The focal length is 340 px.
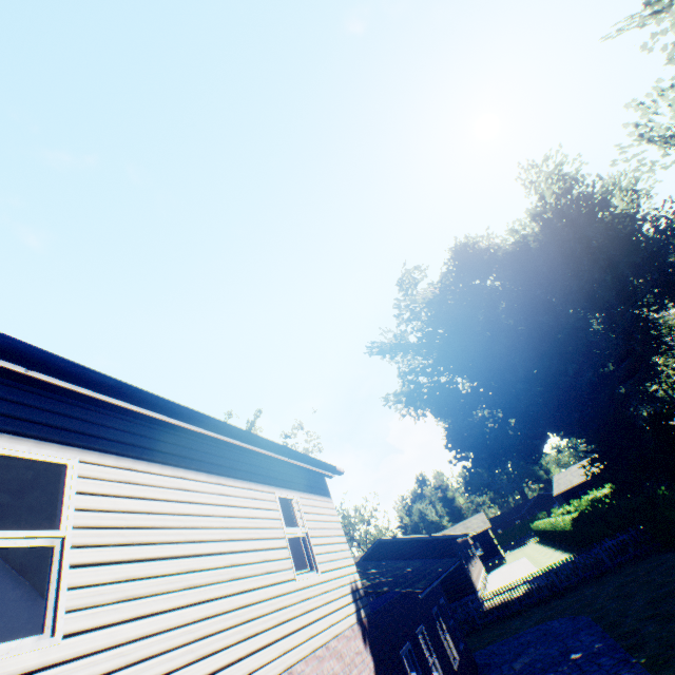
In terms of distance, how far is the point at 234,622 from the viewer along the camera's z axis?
4.30 meters

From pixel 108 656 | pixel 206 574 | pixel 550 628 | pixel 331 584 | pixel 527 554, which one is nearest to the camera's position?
pixel 108 656

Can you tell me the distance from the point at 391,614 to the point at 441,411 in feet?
89.1

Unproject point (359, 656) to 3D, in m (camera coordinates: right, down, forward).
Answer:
(0.41, 6.08, 6.43)

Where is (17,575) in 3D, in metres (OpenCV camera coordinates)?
(-9.96, 7.40, 10.50)

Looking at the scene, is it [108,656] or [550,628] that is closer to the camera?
[108,656]

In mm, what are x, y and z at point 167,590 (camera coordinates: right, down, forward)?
(-1881, 2789, 3727)

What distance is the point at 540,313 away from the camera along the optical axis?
28781 millimetres

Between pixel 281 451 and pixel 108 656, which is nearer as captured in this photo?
pixel 108 656

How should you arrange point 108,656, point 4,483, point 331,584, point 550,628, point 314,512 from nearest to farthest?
point 108,656 → point 331,584 → point 314,512 → point 4,483 → point 550,628

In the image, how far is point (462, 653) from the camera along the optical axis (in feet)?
42.2

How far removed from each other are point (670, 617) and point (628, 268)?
21.6m

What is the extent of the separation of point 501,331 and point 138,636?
29965 millimetres

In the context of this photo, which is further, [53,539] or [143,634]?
[143,634]

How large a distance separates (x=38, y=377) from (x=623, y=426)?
33.8 m

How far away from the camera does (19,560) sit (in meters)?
10.4

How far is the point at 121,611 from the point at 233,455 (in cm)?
304

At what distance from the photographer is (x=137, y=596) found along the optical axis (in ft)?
11.2

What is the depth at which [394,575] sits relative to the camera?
10750 millimetres

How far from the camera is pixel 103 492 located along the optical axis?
367 centimetres

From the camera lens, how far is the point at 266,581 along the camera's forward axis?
522cm

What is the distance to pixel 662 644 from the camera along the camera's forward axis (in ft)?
30.1

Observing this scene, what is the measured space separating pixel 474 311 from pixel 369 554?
23442 millimetres
